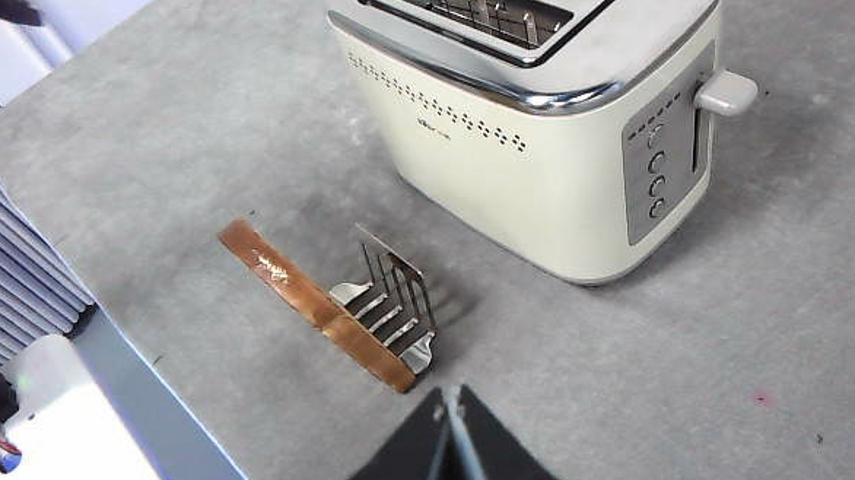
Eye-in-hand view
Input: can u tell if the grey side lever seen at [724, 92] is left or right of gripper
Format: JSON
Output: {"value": "right"}
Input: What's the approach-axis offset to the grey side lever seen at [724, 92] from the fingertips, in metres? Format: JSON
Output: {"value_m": 0.276}
